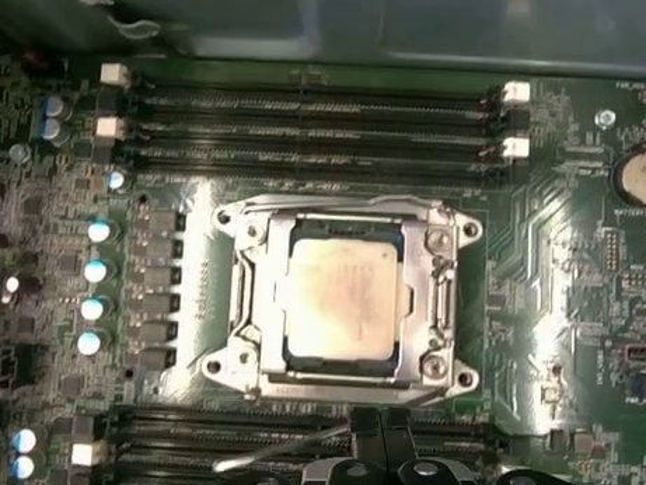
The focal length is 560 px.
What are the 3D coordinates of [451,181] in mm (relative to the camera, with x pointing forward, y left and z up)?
(208, -49, 23)

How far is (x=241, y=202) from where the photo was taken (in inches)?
8.38

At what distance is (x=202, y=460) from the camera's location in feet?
0.68

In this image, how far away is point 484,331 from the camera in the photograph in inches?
8.20

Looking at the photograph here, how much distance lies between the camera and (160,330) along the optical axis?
0.680 ft

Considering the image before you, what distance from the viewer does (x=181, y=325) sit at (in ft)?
0.70

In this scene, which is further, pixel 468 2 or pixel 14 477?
pixel 14 477

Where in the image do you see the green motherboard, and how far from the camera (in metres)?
(572, 241), 0.209 metres

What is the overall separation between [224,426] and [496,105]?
6.14 inches

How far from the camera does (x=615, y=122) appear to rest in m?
0.21

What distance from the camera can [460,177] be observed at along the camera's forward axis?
20.7cm

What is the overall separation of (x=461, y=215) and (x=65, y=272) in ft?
0.50

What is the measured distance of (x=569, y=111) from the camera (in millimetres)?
211

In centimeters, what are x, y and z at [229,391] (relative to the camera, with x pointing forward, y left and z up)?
(21.0, 3.5, -5.5)

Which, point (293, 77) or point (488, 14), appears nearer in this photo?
point (488, 14)

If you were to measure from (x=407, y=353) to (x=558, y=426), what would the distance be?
0.210ft

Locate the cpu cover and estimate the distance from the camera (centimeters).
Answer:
(421, 283), 20.3 centimeters
